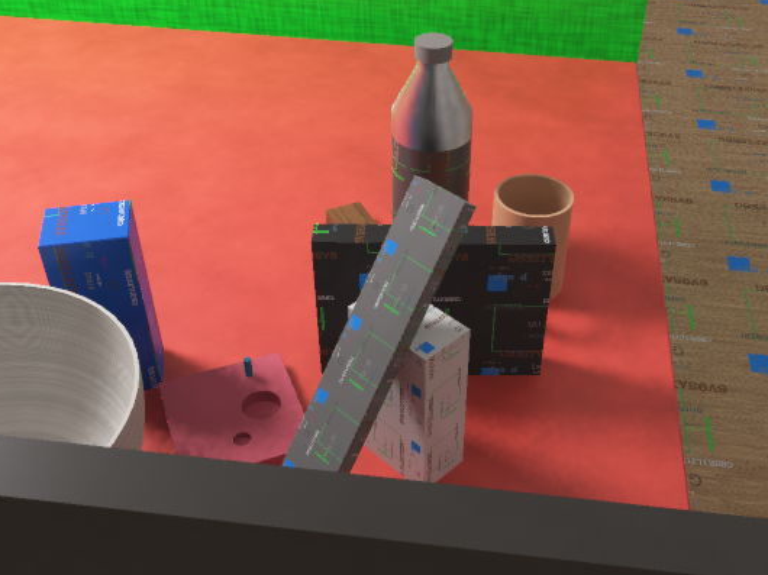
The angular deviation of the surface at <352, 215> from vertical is 90°.
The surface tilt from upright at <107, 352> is 11°.
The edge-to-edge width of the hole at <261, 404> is 2.8 centimeters.
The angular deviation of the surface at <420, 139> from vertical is 0°.
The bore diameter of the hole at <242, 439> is 1.2 centimeters.
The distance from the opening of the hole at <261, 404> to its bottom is 1.1 centimeters.
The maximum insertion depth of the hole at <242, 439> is 0.5 centimeters.
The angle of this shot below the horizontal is 39°.
